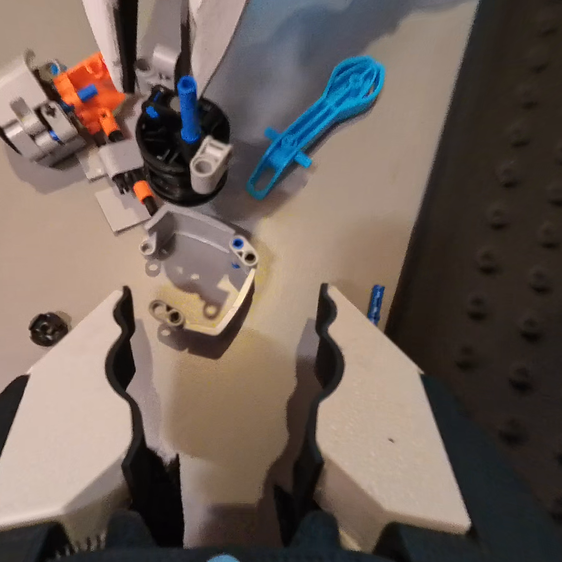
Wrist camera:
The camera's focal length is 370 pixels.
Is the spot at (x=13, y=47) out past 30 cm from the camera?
no
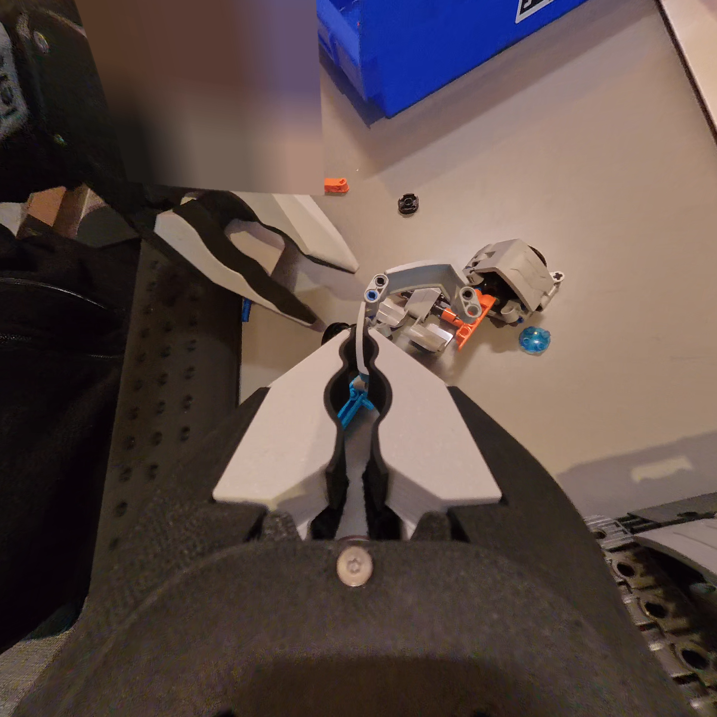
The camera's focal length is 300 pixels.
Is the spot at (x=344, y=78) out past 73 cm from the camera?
no
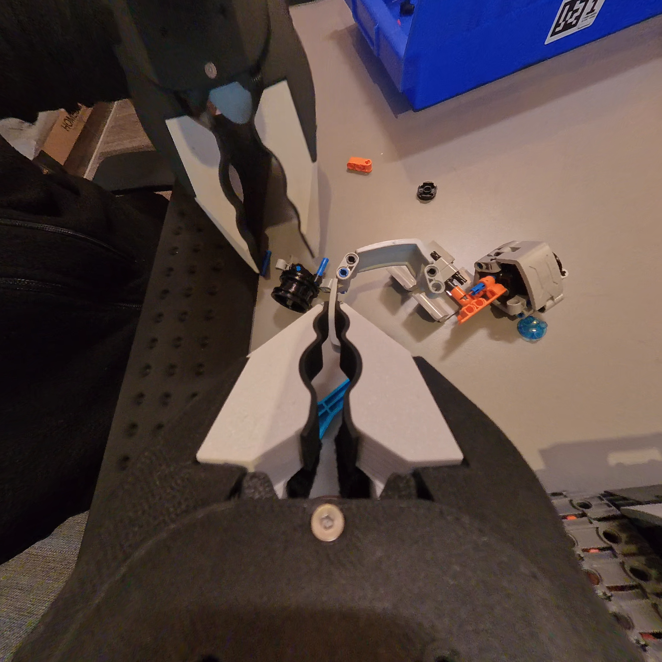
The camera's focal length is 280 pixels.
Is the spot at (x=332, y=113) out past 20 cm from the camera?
yes
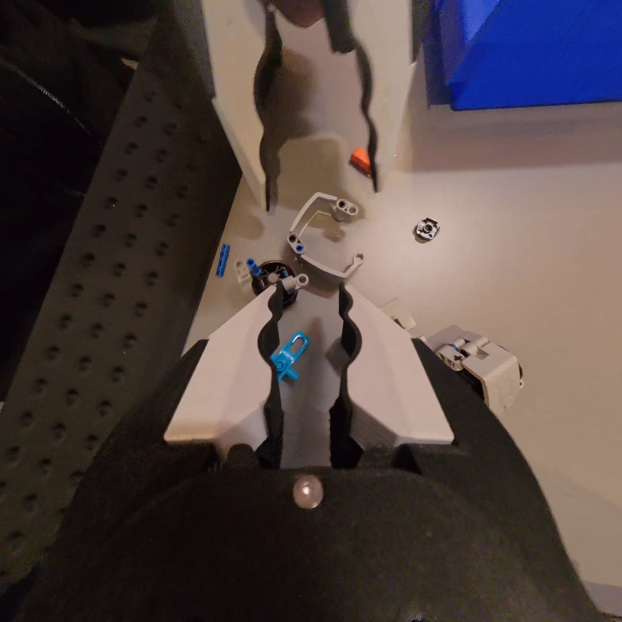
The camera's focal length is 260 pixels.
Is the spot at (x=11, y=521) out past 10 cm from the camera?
yes
